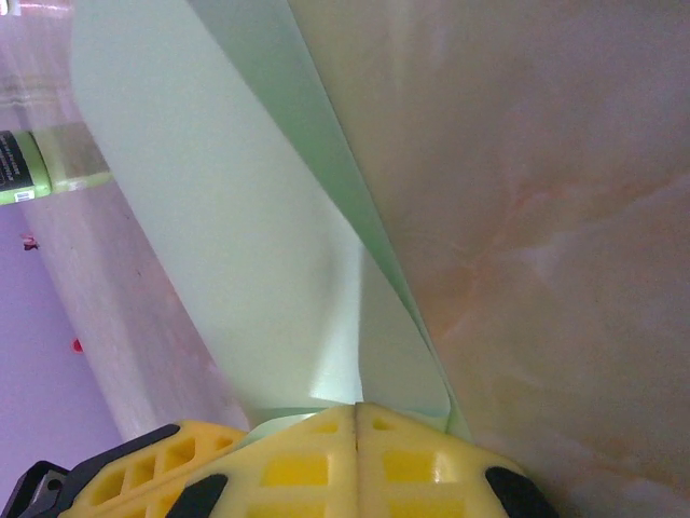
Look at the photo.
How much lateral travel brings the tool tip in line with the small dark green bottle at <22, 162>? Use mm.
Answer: left 230 mm
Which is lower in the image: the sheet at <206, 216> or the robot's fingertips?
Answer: the robot's fingertips
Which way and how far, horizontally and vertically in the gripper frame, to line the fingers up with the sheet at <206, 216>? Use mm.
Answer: left 40 mm / up 35 mm
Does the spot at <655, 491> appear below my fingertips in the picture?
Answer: yes
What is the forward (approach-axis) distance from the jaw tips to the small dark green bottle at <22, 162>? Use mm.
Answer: 224 mm
